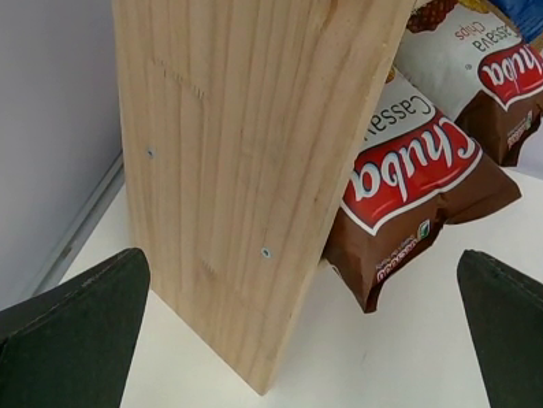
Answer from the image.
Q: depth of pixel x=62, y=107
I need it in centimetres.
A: 56.6 cm
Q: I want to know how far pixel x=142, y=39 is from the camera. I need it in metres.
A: 0.361 m
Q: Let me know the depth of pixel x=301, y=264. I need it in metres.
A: 0.363 m
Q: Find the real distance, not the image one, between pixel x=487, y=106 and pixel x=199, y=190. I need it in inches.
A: 10.2 in
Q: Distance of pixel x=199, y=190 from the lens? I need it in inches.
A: 16.2 in
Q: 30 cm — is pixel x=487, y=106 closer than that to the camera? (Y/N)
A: N
